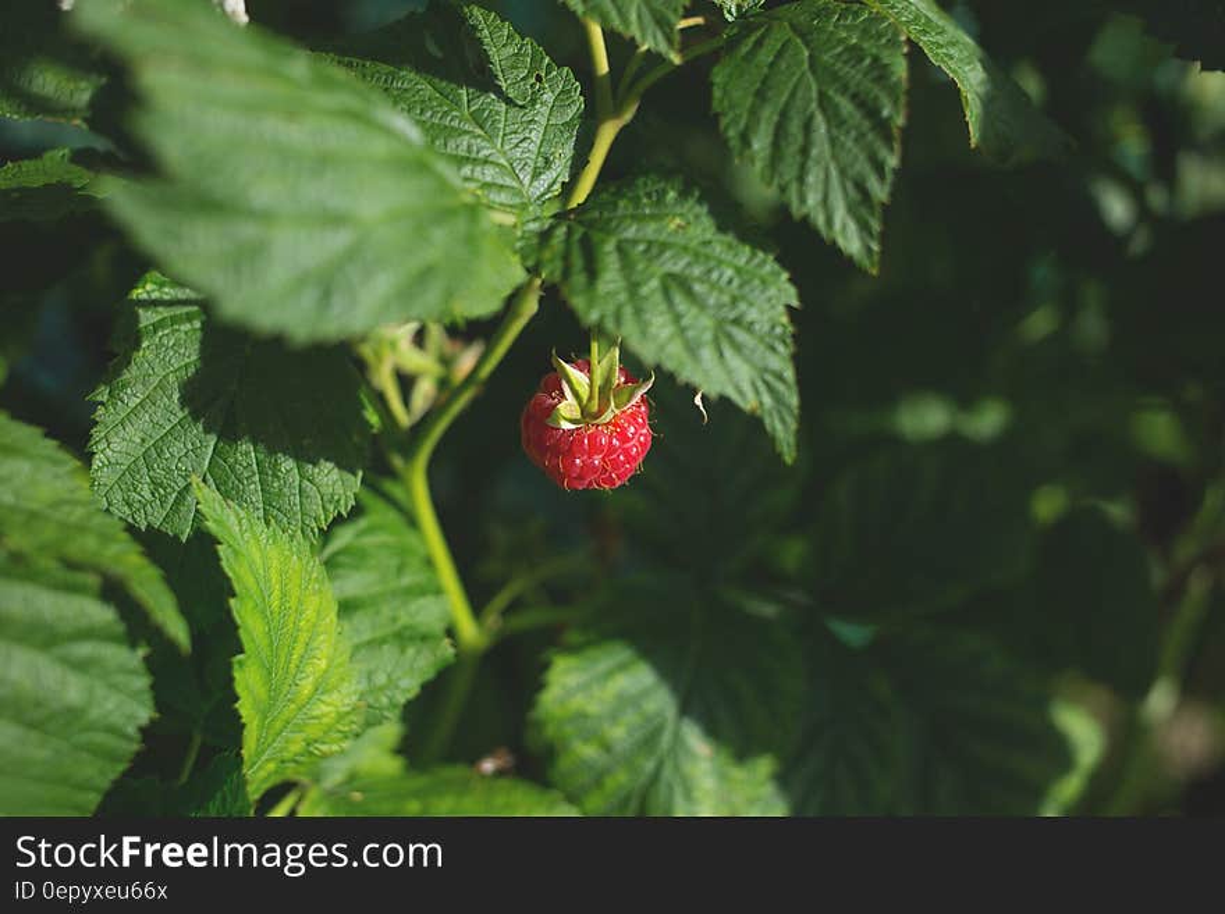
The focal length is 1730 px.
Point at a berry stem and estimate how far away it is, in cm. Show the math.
Pixel: (426, 450)
Edges: (460, 653), (532, 277)
Size in the image = √((532 − 460)² + (653 − 277)²) = 383 px
True size ≈ 5.8 cm
Depth = focal length × true size ÷ size in the image = 1730 × 5.8 ÷ 383 = 26.2 cm
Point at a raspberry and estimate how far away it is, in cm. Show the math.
Pixel: (588, 437)
Edges: (521, 429), (650, 441)
Size in the image = √((650 − 521)² + (441 − 429)²) = 130 px
True size ≈ 1.8 cm
Depth = focal length × true size ÷ size in the image = 1730 × 1.8 ÷ 130 = 24.0 cm
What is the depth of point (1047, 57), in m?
0.309
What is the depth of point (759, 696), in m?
0.297
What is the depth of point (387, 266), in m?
0.191
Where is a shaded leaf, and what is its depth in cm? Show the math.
Pixel: (682, 294)
Edges: (579, 207), (796, 394)
Size in the image = √((796 − 579)² + (394 − 207)²) = 286 px
True size ≈ 3.6 cm
Depth = focal length × true size ÷ size in the image = 1730 × 3.6 ÷ 286 = 21.8 cm
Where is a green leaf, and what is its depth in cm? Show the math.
Pixel: (283, 648)
Edges: (255, 515), (311, 774)
Size in the image = √((311 − 255)² + (774 − 515)²) = 265 px
True size ≈ 3.6 cm
Depth = focal length × true size ÷ size in the image = 1730 × 3.6 ÷ 265 = 23.5 cm
